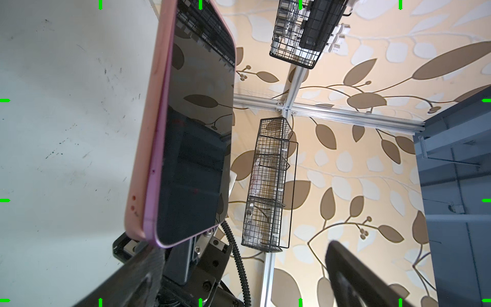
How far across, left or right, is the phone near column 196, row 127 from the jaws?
3.0 cm left
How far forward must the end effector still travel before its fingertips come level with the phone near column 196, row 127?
3.9 cm
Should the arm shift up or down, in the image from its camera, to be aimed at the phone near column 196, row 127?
Up
